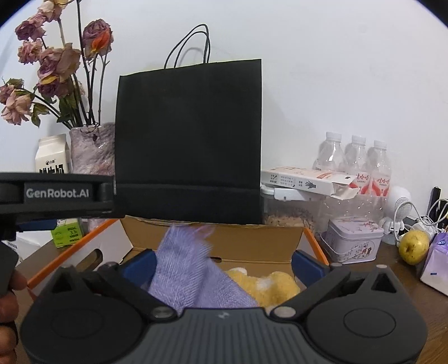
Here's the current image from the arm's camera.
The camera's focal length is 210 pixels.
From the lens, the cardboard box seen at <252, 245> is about 0.321m away.
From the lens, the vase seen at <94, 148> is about 0.310m away.
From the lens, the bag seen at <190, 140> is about 0.301m away.
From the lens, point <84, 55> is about 0.210m away.
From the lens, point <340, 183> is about 0.259m away.
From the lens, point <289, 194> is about 0.308m away.
